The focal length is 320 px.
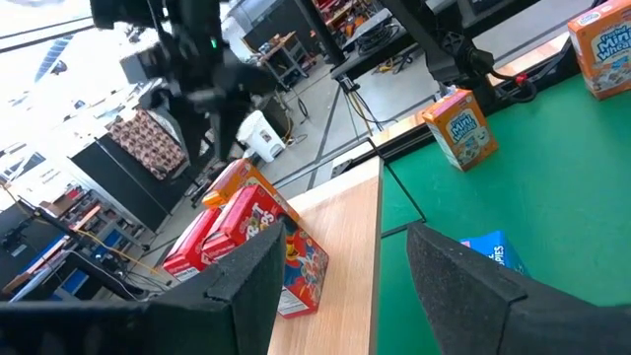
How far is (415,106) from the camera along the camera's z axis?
2963 millimetres

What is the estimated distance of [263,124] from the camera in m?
4.10

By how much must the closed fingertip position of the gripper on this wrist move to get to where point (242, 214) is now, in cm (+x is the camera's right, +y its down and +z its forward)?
(-7.9, 1.1, 17.8)

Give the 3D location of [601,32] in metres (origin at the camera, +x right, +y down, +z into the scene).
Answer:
(0.382, -0.200, 0.426)

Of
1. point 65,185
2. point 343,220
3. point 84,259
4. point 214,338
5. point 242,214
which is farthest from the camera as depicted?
point 65,185

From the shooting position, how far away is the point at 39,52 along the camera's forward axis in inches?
169.53

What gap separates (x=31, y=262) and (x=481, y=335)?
3.53 m

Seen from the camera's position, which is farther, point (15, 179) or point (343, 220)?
point (15, 179)

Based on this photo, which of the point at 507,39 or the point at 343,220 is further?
the point at 507,39

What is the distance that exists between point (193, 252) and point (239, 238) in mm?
68

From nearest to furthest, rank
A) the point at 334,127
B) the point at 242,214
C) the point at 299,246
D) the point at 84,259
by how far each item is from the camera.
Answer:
the point at 242,214
the point at 299,246
the point at 84,259
the point at 334,127

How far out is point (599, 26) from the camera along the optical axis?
423 millimetres

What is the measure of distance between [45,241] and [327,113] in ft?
10.67

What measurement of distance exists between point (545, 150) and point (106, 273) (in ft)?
11.03

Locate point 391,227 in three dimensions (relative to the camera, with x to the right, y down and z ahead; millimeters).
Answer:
(130, 83, 566)

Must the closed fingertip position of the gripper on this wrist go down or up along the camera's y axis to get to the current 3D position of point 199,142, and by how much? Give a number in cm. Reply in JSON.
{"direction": "up", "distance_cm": 6.8}

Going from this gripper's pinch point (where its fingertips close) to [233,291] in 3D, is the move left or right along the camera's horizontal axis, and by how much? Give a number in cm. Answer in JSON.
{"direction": "left", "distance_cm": 2.7}

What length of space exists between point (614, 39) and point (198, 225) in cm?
58.4

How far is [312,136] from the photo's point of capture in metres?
4.03

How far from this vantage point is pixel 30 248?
259.0 centimetres

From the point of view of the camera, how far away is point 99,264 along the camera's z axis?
2823mm

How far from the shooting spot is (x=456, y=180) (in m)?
0.55

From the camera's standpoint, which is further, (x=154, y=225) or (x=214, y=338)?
(x=154, y=225)

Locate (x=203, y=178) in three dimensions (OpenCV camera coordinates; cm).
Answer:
(-194.2, -2.7, 540.0)

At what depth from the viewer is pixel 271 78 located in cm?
34.4

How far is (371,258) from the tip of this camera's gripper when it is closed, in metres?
0.22

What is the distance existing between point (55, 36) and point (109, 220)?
2578 mm
